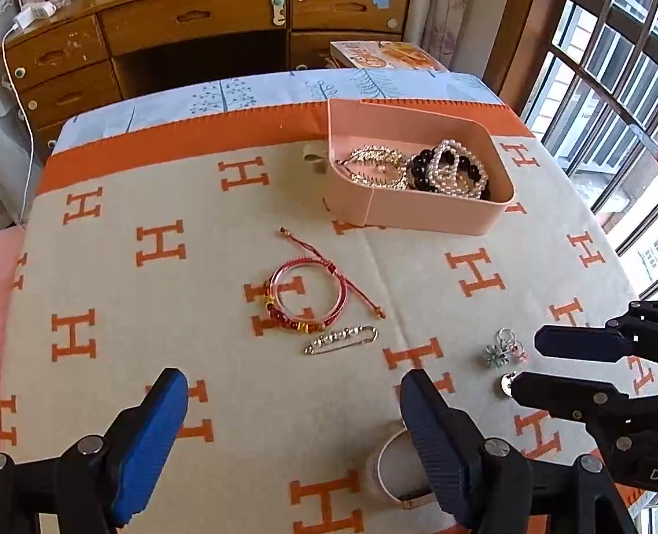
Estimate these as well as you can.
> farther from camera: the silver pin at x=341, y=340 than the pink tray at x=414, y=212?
no
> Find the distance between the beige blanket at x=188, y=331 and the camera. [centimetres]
24.7
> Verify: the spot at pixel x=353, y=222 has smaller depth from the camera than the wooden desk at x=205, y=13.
yes
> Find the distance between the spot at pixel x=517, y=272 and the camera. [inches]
12.0
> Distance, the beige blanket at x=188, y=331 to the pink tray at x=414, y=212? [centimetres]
20.7
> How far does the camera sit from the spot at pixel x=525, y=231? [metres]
0.334
